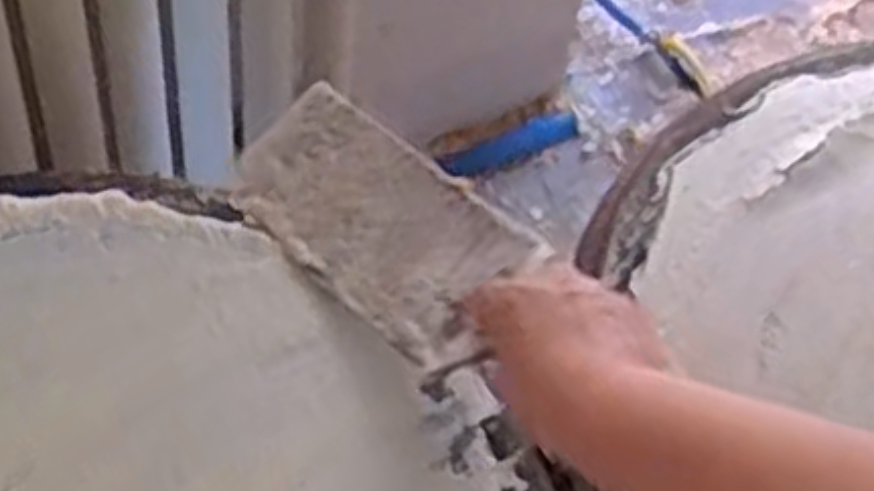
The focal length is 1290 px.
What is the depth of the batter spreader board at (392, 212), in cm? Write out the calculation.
Opposite edges: (235, 170), (481, 356)
Actual size ≈ 19.0 cm
Size in pixels = √((481 - 235)² + (356 - 170)²) = 308 px
Depth = focal length × actual size / size in pixels = 1290 × 19.0 / 308 = 79.6 cm
